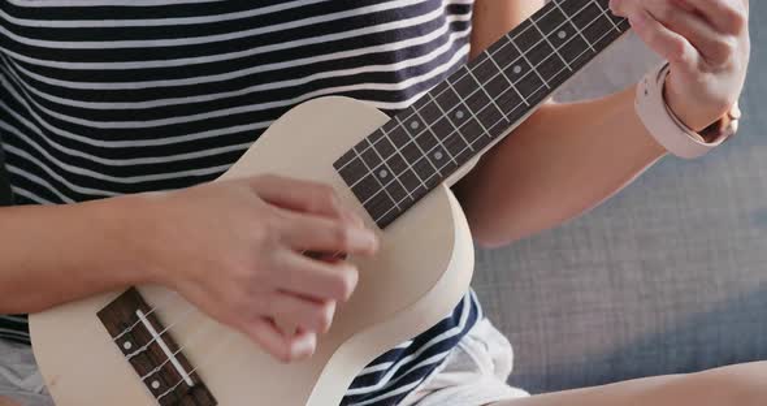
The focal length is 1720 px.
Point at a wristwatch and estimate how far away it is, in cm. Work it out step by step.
Location: (674, 125)
Edges: (637, 94), (719, 145)
Apparent size = √((719 - 637)² + (145 - 94)²) = 97 px
Physical size ≈ 6.0 cm
Distance = focal length · physical size / apparent size = 1720 · 6.0 / 97 = 106.4 cm
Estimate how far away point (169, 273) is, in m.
1.027
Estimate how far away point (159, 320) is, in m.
1.061
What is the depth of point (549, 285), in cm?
151.2
